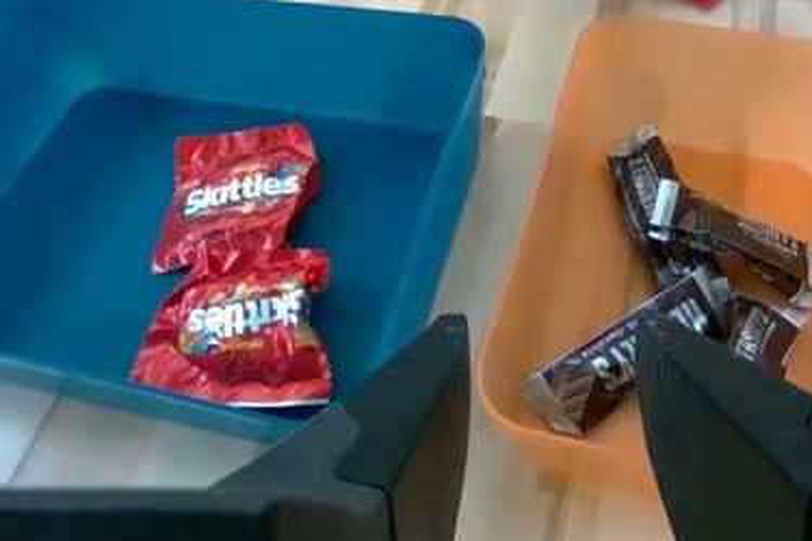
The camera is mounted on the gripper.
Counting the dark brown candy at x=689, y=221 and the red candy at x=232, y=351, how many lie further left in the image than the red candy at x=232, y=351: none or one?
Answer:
none
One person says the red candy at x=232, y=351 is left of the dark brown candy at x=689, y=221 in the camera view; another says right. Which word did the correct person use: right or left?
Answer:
left
